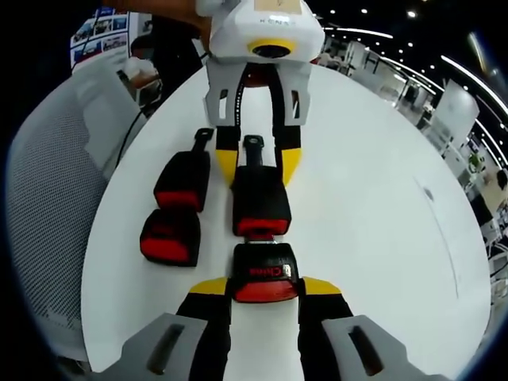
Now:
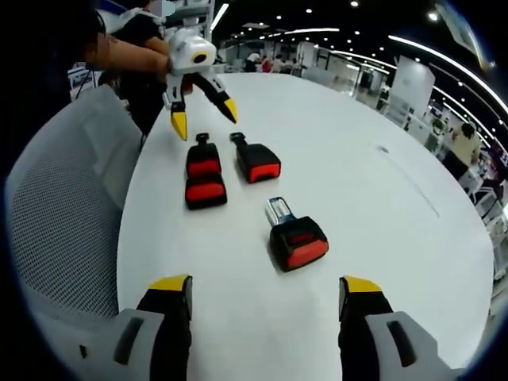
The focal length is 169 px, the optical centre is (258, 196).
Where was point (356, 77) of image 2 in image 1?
[402, 89]
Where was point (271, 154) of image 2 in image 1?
[279, 200]
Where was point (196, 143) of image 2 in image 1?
[191, 145]
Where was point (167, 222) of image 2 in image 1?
[125, 263]
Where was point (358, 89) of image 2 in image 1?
[402, 101]
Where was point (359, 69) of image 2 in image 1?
[405, 82]
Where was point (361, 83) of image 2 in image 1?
[406, 96]
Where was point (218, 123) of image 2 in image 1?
hidden
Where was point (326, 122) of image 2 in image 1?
[371, 141]
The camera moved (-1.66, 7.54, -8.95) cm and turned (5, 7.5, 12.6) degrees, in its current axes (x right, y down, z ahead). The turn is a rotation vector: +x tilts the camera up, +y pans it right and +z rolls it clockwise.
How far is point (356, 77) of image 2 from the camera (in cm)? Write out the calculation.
Same point in image 1: (402, 89)
Lens distortion: too large to triangulate
Depth by eye ≈ 380.7 cm
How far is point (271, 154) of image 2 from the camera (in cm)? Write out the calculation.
Same point in image 1: (279, 200)
Lens distortion: small
Corrected for the turn = (279, 200) rotated by (-5, -7.5, -12.6) degrees = (259, 212)
Shift in y = 212 - 154 = 58 px
Pixels from centre = 212 - 196 = 16 px
Depth = (focal length × move down - pixels from centre × move ahead) / shift = (169 × 7.54 - 16 × (-8.95)) / 58 = (1274.26 - (-143.2)) / 58 = 1417.46 / 58 = 24.4 cm
